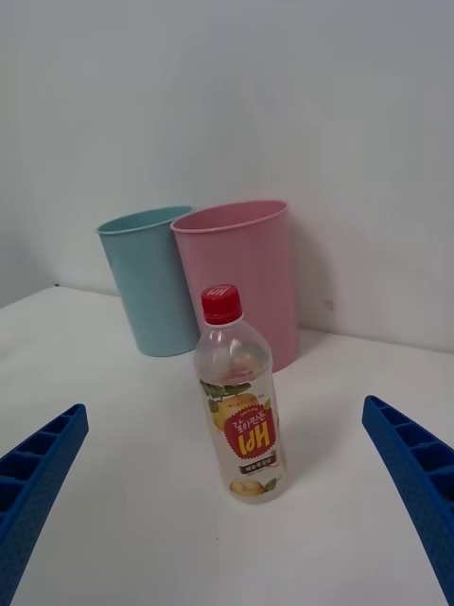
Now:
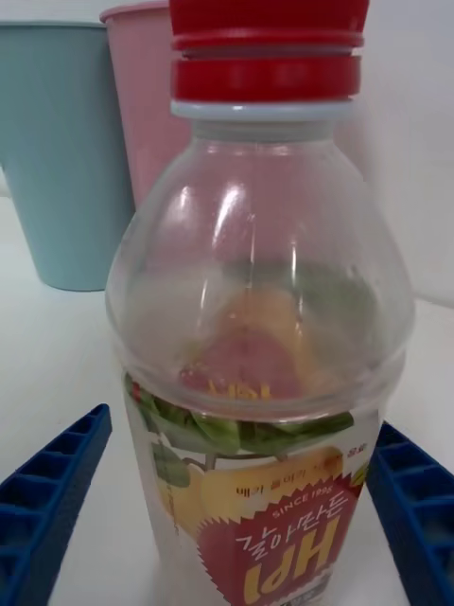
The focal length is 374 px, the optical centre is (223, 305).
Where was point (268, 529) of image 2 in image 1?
[240, 420]
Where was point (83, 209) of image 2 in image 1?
[165, 310]
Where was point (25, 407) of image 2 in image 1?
[148, 419]
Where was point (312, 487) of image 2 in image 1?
[250, 407]
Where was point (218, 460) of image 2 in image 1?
[222, 397]
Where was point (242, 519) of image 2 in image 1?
[232, 415]
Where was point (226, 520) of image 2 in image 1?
[228, 417]
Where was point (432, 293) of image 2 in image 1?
[381, 336]
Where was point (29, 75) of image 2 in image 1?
[136, 250]
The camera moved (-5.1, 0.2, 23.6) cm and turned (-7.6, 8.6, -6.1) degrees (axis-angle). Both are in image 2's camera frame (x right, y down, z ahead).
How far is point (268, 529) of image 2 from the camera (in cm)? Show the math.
In image 1: (240, 420)
Lens distortion: small
Without the rotation = (240, 420) rotated by (7.6, -8.6, 6.1) degrees = (175, 366)
Parallax in y = 366 - 529 = -163 px
Pixels from centre = 366 - 305 = 61 px
Depth = (focal length * move down - pixels from centre * move ahead) / parallax = (374 * 0.2 - 61 * 23.6) / (-163) = (74.8 - 1439.6) / (-163) = -1364.8 / (-163) = 8.4 cm
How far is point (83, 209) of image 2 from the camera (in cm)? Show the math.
In image 1: (165, 310)
Lens distortion: small
Without the rotation = (165, 310) rotated by (7.6, -8.6, 6.1) degrees = (107, 250)
Parallax in y = 250 - 209 = 41 px
Pixels from centre = 250 - 305 = -55 px
Depth = (focal length * move down - pixels from centre * move ahead) / parallax = (374 * 0.2 - (-55) * 23.6) / 41 = (74.8 - (-1298)) / 41 = 1372.8 / 41 = 33.5 cm
